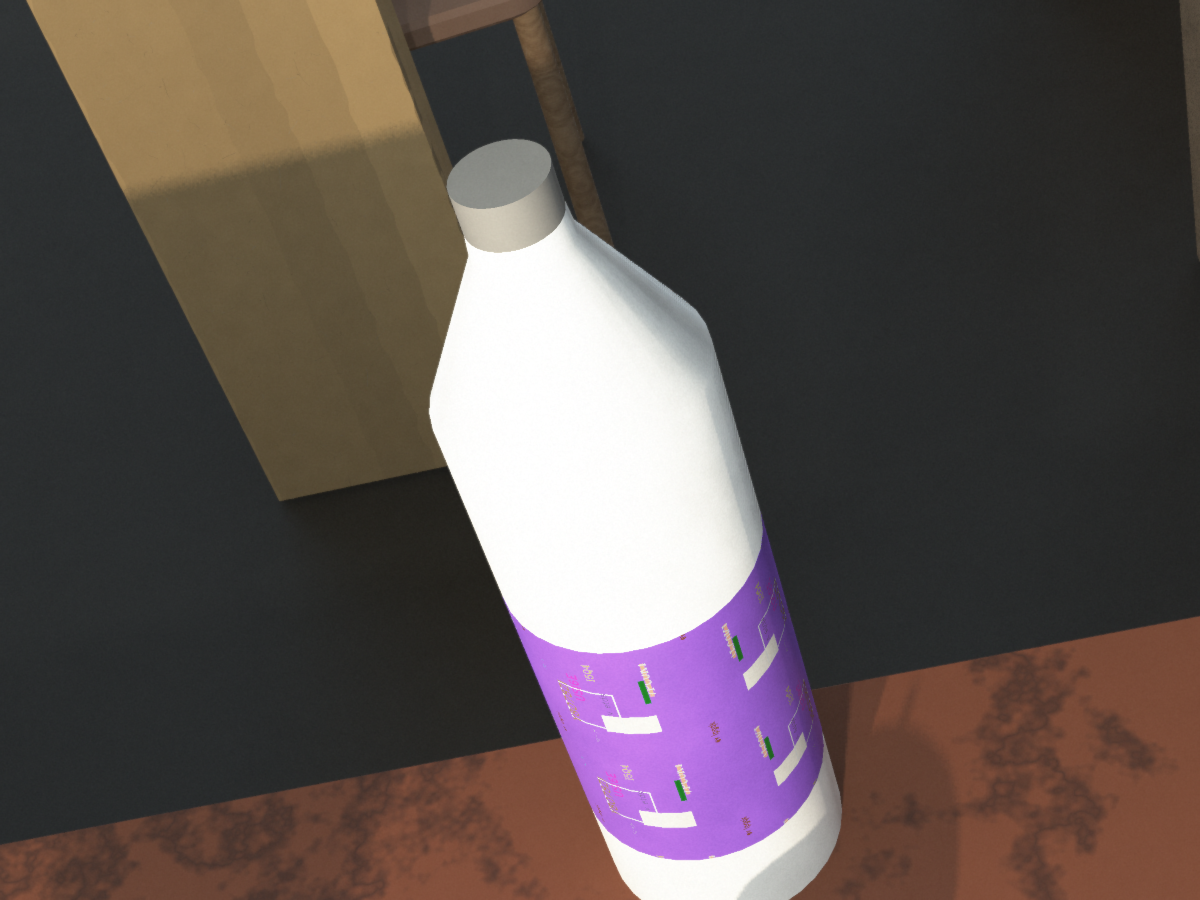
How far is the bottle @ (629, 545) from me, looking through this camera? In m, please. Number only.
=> 0.64
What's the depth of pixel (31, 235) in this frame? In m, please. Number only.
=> 2.79
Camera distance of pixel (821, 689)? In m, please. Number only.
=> 0.84
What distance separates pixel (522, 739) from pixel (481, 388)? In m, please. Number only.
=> 1.42
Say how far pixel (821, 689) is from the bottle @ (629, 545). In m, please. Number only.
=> 0.23
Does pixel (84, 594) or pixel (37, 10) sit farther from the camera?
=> pixel (84, 594)
